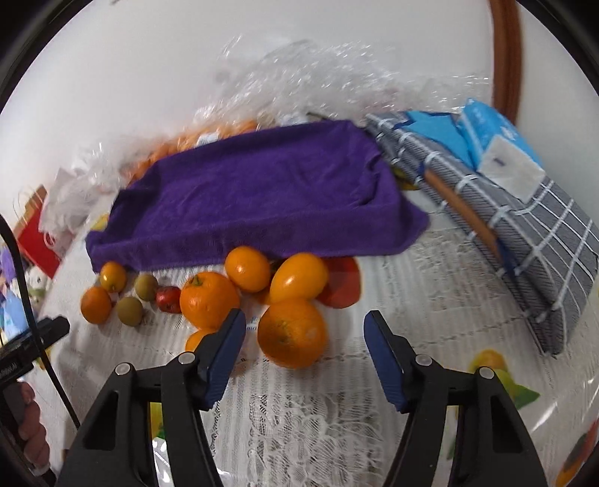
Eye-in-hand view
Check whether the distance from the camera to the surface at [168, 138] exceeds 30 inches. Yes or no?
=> No
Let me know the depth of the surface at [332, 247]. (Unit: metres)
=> Approximately 0.17 metres.
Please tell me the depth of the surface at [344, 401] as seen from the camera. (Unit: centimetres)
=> Around 11 centimetres.
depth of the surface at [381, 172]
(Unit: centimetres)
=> Roughly 19 centimetres from the viewpoint.
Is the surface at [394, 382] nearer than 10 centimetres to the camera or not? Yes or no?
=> Yes
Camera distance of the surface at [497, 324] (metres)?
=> 0.12 metres from the camera.
